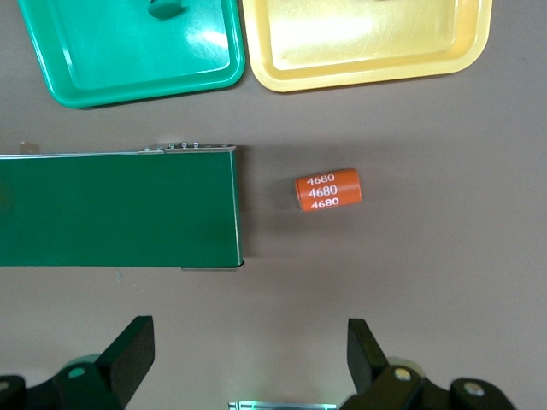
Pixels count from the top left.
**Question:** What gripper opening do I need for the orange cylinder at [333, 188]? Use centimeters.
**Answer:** Roughly 4.4 cm.

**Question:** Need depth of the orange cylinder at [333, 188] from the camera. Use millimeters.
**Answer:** Roughly 417 mm.

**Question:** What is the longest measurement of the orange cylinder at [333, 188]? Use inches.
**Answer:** Roughly 3.2 in.

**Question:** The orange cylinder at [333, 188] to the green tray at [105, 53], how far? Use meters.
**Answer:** Roughly 0.336 m.

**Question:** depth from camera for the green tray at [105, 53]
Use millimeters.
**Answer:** Roughly 415 mm.

